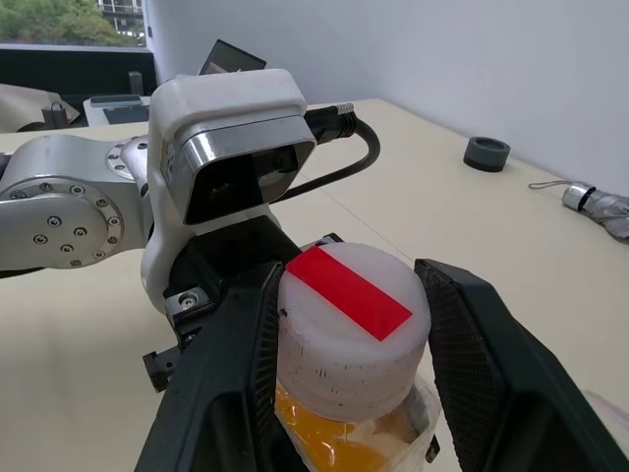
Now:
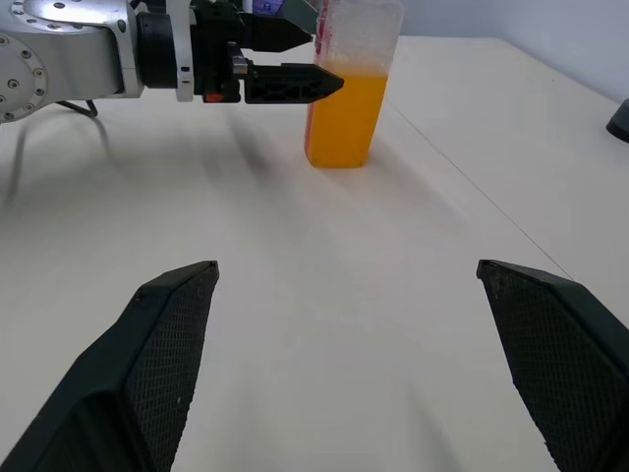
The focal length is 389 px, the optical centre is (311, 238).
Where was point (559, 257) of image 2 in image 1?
hidden
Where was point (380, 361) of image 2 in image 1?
hidden
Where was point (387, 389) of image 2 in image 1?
hidden
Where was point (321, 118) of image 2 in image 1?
hidden
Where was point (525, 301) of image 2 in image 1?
on the gripper
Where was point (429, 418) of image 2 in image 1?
hidden
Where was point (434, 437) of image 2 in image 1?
hidden
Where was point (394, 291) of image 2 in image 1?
hidden
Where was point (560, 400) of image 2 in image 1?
on the gripper
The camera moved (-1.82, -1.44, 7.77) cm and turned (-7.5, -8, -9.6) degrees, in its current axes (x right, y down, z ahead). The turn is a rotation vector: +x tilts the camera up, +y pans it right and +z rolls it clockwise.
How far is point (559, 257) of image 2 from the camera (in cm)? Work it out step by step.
Match in image 1: hidden, so can't triangulate
Depth ≈ 29.7 cm
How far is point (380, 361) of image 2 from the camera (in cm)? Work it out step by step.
Match in image 1: hidden, so can't triangulate
Depth ≈ 21.1 cm
